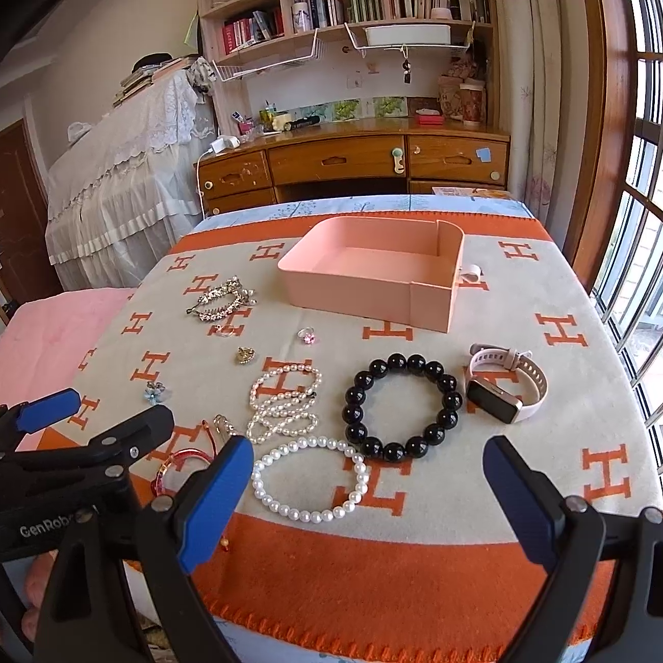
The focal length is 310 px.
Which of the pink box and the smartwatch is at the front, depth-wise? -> The smartwatch.
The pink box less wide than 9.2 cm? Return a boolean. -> False
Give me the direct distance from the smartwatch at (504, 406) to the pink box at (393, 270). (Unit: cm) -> Approximately 20.8 cm.
